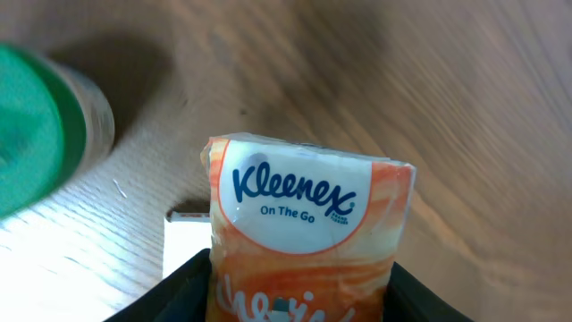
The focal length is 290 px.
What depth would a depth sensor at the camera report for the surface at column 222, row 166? roughly 0.070 metres
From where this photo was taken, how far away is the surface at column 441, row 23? roughly 0.242 metres
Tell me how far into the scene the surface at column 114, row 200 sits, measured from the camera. roughly 0.181 metres
